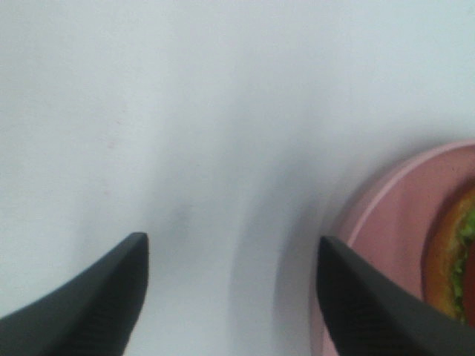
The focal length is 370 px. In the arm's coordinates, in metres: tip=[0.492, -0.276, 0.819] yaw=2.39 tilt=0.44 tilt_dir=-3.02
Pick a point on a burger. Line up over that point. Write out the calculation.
Burger: at (456, 259)
Where the gripper would land: (198, 226)
Error right in the image: about 0.122 m
Error up in the image: about -0.016 m
Image right, in the arm's axes = (cos(yaw), sin(yaw)) = (cos(2.39), sin(2.39)) = (-0.731, 0.683)
Image up, in the arm's axes = (-sin(yaw), cos(yaw)) = (-0.683, -0.731)
Move = error right * image right + error up * image up = 0.122 * (-0.731, 0.683) + (-0.016) * (-0.683, -0.731) = (-0.078, 0.095) m
Target = tip + move = (0.492, -0.276) + (-0.078, 0.095) = (0.414, -0.181) m
Length of the move = sqrt((-0.078)^2 + 0.095^2) = 0.123 m
Lined up to begin with (within 0.02 m)? 0.123 >= 0.02, so no
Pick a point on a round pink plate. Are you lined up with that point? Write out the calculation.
Round pink plate: at (387, 237)
Where the gripper would land: (198, 226)
Error right in the image: about 0.093 m
Error up in the image: about -0.007 m
Image right, in the arm's axes = (cos(yaw), sin(yaw)) = (cos(2.39), sin(2.39)) = (-0.731, 0.683)
Image up, in the arm's axes = (-sin(yaw), cos(yaw)) = (-0.683, -0.731)
Move = error right * image right + error up * image up = 0.093 * (-0.731, 0.683) + (-0.007) * (-0.683, -0.731) = (-0.063, 0.069) m
Target = tip + move = (0.492, -0.276) + (-0.063, 0.069) = (0.429, -0.207) m
Length of the move = sqrt((-0.063)^2 + 0.069^2) = 0.093 m
Lined up (within 0.02 m)? 0.093 >= 0.02, so no
